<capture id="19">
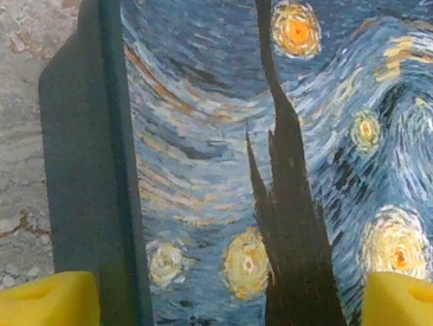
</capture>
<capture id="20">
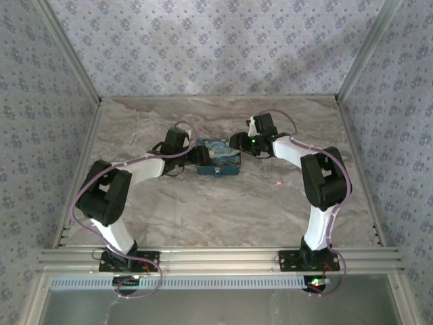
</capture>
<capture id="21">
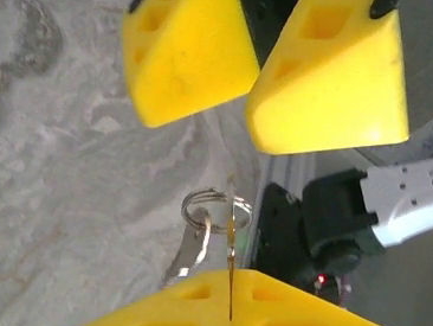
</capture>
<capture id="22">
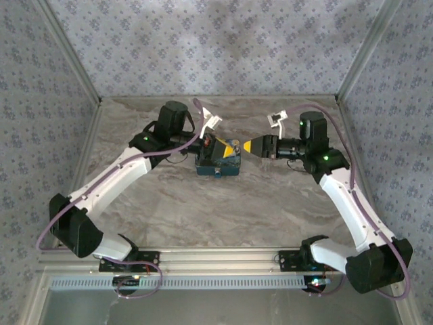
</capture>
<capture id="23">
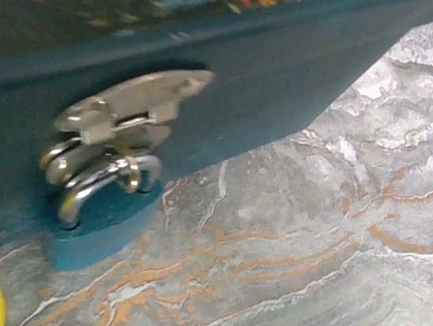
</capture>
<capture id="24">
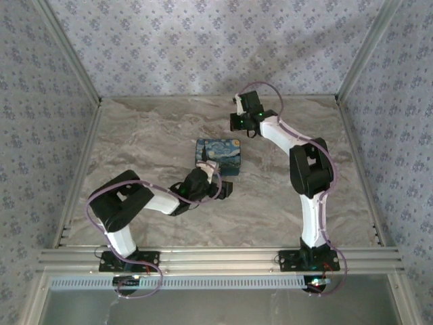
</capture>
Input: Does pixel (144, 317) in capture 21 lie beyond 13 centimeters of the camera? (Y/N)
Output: N.
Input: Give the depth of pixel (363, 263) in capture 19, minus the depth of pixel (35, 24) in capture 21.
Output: -40.6 centimeters.
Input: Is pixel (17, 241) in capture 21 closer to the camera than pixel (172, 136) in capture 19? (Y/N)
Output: N.
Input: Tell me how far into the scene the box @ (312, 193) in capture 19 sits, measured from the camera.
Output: 9.3 centimeters.
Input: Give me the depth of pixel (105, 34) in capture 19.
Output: 7.4 centimeters.
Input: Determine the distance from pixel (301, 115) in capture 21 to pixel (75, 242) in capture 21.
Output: 35.4 centimeters.
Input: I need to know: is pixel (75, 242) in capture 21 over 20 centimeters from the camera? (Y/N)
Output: Y.
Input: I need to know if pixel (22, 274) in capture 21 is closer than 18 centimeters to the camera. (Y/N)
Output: N.
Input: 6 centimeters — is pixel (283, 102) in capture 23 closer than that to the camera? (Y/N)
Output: N.
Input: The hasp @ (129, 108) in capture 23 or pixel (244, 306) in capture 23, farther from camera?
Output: Pixel (244, 306) in capture 23.
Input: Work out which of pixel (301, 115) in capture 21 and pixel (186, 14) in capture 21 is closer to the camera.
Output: Pixel (301, 115) in capture 21.
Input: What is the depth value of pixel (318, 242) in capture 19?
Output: 9.3 centimeters.
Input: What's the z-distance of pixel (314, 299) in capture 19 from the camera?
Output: 9.1 centimeters.
